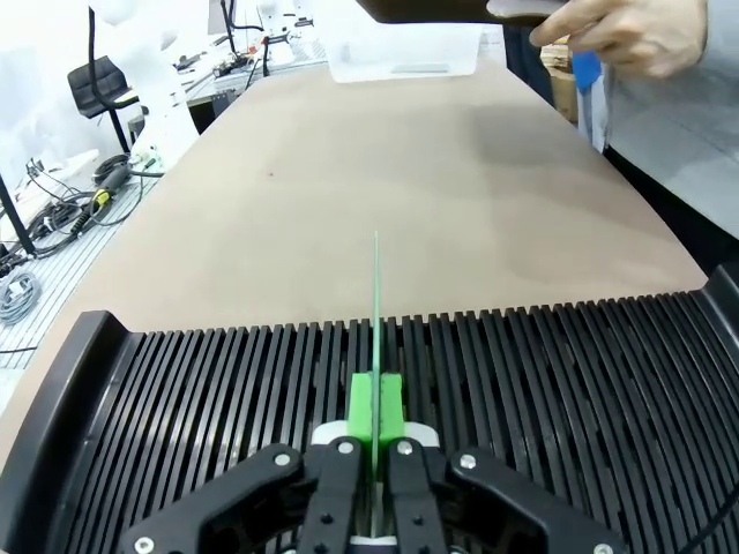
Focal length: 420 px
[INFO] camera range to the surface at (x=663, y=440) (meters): 0.157
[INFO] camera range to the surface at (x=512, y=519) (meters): 0.081
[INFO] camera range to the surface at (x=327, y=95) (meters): 0.717
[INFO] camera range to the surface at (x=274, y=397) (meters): 0.211
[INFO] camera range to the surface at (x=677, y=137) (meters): 0.325
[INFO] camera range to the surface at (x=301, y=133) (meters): 0.573
